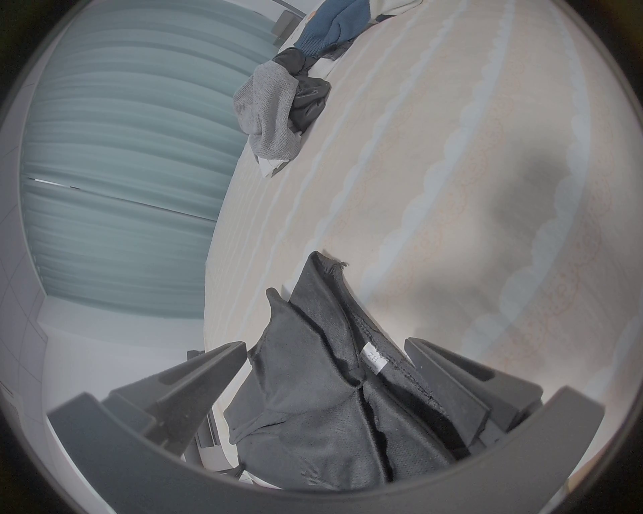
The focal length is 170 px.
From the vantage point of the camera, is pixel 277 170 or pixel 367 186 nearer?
pixel 367 186

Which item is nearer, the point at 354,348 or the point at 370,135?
the point at 354,348

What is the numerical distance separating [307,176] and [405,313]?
0.649ft

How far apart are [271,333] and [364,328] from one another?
12.9cm

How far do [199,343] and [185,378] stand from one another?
8.802 feet

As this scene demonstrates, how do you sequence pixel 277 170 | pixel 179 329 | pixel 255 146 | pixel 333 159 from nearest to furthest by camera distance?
pixel 333 159, pixel 255 146, pixel 277 170, pixel 179 329

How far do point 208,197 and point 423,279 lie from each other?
1632 millimetres

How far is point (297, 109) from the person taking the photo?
0.226 m

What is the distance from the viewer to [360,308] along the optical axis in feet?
0.417

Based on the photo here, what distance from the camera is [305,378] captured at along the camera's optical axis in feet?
0.453

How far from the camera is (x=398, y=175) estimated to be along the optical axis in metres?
0.118

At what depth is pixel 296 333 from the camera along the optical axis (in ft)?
0.529

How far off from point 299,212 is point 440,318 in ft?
0.619

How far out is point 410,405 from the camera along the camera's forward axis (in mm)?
76

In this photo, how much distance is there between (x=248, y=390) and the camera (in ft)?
0.796

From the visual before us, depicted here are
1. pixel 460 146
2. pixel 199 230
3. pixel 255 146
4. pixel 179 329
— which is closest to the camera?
pixel 460 146

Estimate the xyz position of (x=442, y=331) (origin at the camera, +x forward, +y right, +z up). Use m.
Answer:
(0.081, 0.068, -0.041)

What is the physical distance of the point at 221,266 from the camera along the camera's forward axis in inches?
24.17

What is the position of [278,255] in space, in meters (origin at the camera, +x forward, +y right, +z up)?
(0.243, -0.062, 0.003)

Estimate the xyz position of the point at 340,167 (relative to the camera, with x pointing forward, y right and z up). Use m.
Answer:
(0.170, 0.020, 0.095)

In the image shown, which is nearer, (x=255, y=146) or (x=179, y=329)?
(x=255, y=146)

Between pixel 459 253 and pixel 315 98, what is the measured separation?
29.6cm

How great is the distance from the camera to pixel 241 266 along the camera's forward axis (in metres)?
0.388
